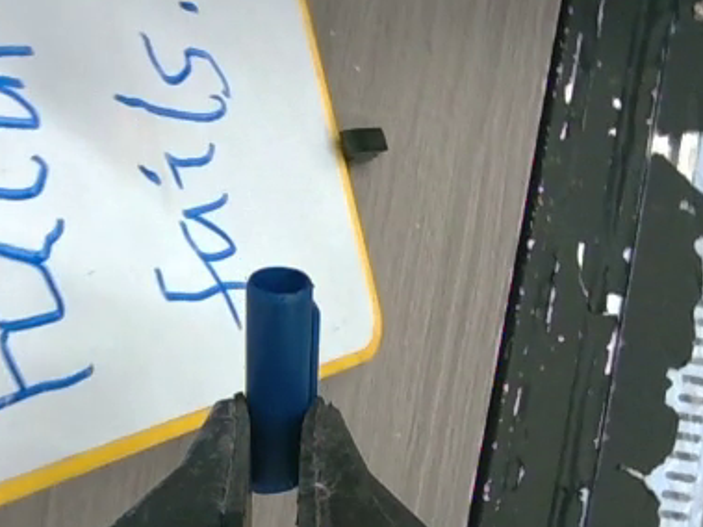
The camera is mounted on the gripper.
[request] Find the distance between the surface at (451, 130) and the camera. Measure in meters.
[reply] about 0.460 meters
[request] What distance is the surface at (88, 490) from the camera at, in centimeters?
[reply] about 40.9 centimeters
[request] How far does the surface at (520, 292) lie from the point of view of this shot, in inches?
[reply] about 18.0 inches
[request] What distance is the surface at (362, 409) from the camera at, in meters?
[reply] about 0.437 meters
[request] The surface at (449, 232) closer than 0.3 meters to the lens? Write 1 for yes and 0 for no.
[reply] 0
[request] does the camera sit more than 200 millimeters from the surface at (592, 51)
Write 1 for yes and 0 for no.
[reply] 1
